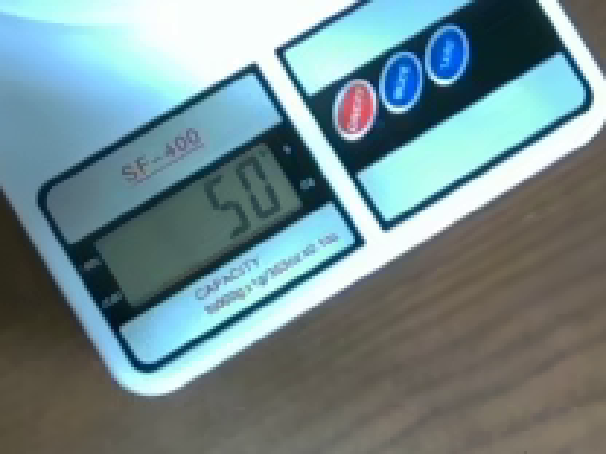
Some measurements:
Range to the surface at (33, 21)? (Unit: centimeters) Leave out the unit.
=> 23.8
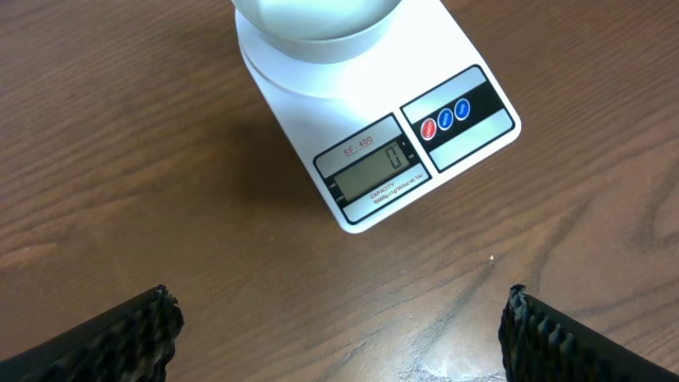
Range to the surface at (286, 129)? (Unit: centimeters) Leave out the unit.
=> 24.6
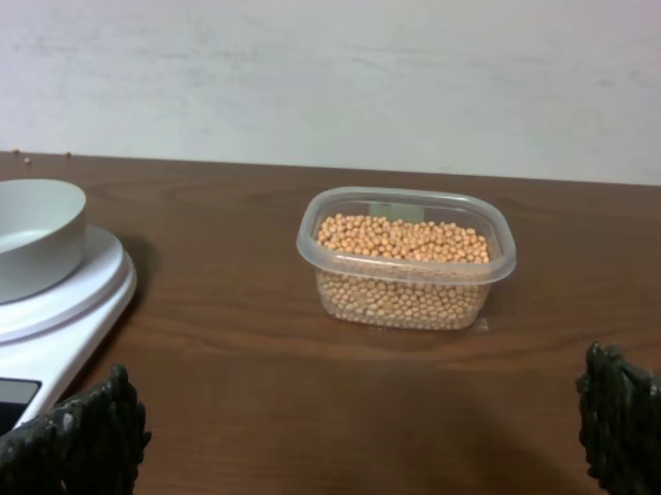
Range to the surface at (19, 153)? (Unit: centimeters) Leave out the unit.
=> 64.0
